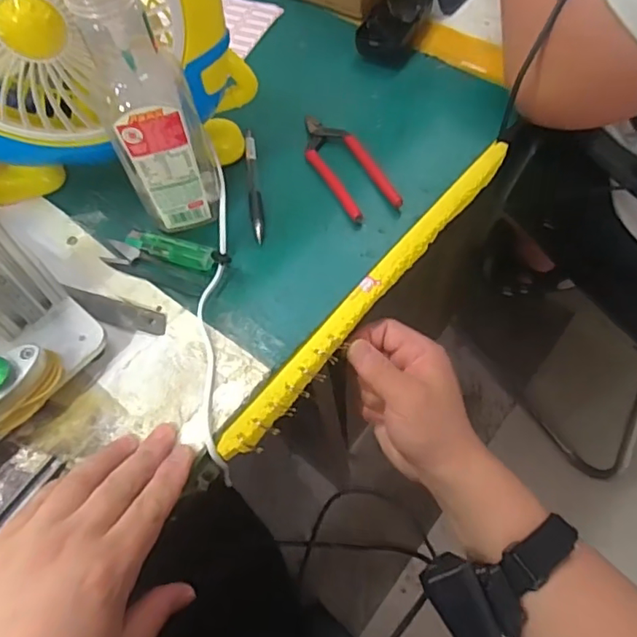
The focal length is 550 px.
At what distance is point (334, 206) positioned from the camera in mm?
447

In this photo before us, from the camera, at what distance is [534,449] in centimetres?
103.7

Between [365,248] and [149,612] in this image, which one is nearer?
[149,612]

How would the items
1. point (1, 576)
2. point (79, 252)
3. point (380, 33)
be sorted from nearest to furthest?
point (1, 576), point (79, 252), point (380, 33)

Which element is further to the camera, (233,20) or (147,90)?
(233,20)

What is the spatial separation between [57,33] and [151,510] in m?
0.305

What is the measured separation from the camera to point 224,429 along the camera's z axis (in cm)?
36.1

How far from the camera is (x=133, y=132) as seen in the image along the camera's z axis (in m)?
0.359

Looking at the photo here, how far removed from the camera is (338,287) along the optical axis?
405mm

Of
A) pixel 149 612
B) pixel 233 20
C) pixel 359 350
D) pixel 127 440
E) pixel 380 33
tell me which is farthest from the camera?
pixel 233 20

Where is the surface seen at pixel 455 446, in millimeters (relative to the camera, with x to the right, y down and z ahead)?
(93, 86, 385)

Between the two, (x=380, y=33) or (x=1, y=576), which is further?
(x=380, y=33)

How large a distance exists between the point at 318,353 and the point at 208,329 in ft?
0.263

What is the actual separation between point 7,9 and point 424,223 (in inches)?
12.55

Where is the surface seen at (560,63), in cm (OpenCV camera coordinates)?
(19.6, -20.6, 43.0)

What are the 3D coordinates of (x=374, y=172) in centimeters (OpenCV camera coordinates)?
(4.7, -12.3, 45.4)

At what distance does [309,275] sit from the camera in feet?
1.363

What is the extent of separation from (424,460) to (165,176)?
0.272 m

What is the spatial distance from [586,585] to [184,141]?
38.6cm

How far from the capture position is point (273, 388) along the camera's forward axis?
37.2 cm

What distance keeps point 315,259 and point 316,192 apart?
7.0cm

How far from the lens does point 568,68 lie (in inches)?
16.90

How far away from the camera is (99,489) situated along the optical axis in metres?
0.320
